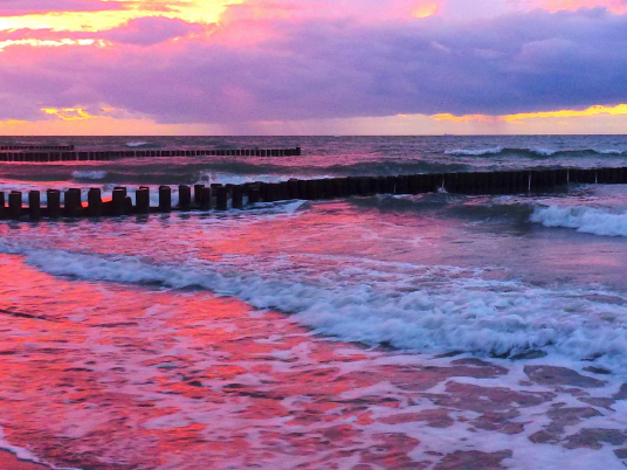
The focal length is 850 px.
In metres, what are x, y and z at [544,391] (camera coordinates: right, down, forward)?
(1.59, 1.07, 5.84)

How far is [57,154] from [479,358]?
182 feet

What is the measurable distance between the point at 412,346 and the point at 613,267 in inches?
188

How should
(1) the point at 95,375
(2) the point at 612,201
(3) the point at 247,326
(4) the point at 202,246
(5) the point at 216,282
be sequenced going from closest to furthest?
1. (1) the point at 95,375
2. (3) the point at 247,326
3. (5) the point at 216,282
4. (4) the point at 202,246
5. (2) the point at 612,201

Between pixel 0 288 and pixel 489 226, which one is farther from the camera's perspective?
pixel 489 226

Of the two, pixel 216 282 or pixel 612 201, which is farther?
pixel 612 201

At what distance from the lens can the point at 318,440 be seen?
4959mm

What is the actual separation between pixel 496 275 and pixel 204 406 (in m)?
5.49

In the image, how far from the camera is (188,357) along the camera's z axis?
22.7 ft

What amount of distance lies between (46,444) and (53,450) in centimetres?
12

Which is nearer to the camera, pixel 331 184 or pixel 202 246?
pixel 202 246

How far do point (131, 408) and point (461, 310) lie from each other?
3461 millimetres

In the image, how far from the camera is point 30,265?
12.3 metres

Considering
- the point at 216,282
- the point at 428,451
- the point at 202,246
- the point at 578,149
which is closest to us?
the point at 428,451

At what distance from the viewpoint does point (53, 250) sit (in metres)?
13.7

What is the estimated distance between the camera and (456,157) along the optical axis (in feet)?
196

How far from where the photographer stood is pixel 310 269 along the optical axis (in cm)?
1102

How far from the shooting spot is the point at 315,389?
19.7 ft

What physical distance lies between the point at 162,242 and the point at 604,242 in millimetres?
7344

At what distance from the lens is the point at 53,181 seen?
37135mm

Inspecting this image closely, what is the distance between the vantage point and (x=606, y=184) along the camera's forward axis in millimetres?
31401

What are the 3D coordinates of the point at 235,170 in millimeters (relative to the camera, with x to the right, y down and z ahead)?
(-3842, -3318, 43516)

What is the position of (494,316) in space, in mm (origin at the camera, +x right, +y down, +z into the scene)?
(1632, 727, 7638)
